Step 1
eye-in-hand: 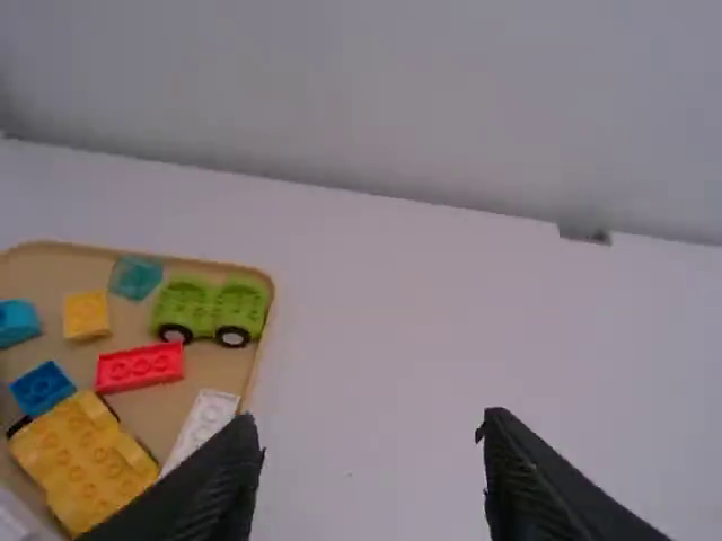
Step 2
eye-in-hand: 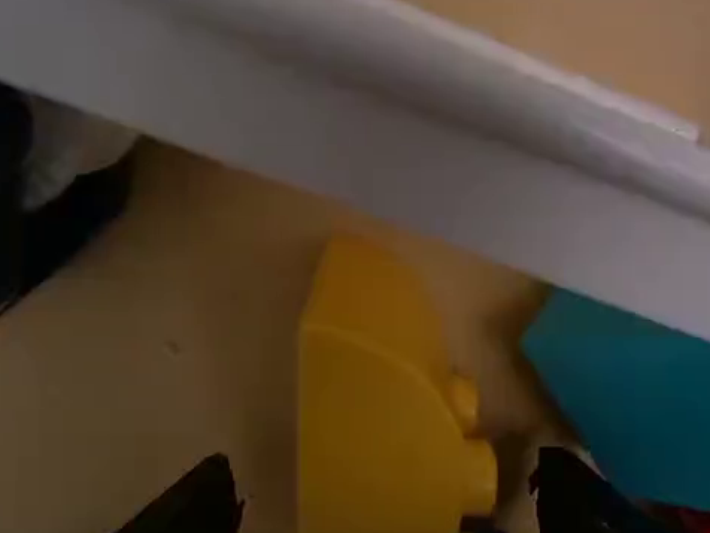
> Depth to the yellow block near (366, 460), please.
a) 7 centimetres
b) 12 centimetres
a
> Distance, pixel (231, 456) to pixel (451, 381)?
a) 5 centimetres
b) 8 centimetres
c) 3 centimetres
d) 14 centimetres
a
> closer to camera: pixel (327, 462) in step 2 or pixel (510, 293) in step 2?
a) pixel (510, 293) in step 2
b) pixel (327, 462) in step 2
b
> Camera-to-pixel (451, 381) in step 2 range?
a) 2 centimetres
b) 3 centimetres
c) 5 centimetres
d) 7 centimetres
d
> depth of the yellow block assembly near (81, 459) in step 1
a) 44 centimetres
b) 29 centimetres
b
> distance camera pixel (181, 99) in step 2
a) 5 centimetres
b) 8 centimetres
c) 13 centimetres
a
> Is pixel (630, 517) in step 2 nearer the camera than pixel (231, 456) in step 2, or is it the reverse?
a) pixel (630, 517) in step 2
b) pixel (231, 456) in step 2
a
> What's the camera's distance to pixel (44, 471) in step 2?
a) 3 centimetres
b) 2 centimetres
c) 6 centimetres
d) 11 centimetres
d
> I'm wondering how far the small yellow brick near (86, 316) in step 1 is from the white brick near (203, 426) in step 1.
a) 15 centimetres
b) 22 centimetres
a
